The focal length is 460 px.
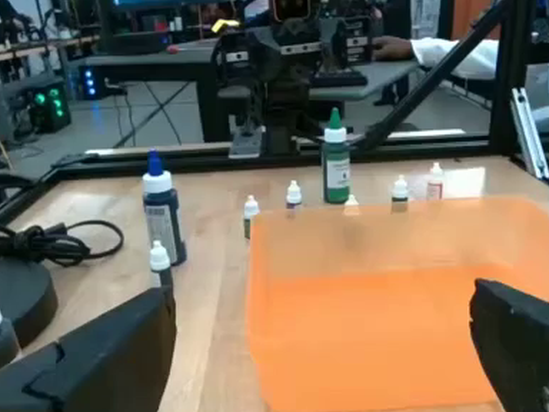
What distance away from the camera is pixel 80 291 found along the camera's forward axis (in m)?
0.438

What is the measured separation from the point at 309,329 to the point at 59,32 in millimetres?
4206

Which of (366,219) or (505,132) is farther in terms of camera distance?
(505,132)

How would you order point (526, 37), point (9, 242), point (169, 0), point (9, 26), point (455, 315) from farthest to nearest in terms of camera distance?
point (9, 26), point (169, 0), point (526, 37), point (9, 242), point (455, 315)

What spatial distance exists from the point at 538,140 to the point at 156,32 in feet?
3.276

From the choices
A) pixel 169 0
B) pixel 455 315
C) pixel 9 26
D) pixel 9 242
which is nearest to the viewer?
pixel 455 315

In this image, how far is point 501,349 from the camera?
0.301 ft

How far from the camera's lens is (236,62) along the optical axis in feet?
1.843

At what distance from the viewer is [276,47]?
0.540 metres

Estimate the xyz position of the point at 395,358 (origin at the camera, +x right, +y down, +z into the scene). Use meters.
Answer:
(0.073, 0.091, 0.275)

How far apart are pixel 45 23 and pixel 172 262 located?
12.665 ft

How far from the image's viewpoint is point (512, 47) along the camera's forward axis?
652 millimetres

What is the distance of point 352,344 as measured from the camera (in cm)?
26.9

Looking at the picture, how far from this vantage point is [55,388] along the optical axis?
60mm

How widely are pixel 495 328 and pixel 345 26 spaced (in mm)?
528

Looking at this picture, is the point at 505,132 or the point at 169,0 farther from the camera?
the point at 169,0

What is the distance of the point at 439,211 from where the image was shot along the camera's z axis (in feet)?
1.353

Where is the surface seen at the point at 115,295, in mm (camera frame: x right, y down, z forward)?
(-147, 83, 427)

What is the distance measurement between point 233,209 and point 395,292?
25.8cm

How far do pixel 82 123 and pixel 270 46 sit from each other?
393.4cm

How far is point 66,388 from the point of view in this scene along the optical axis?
0.201 feet

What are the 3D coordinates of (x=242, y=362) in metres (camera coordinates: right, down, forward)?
(-0.023, 0.114, 0.336)

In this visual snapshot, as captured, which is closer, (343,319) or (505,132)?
(343,319)
